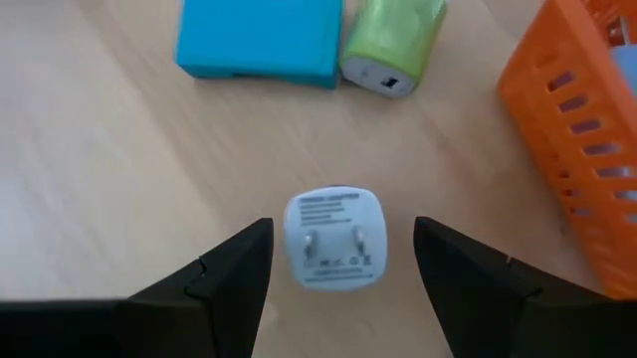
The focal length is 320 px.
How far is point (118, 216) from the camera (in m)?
0.135
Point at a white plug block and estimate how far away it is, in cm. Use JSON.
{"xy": [334, 239], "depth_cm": 9.5}
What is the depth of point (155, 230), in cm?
13.4
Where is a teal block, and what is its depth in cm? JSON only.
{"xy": [261, 40], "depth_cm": 12.1}
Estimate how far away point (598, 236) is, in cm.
10.8
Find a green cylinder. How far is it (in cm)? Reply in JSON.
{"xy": [392, 45], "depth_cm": 10.4}
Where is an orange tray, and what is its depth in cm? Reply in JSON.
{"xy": [588, 129], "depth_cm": 8.8}
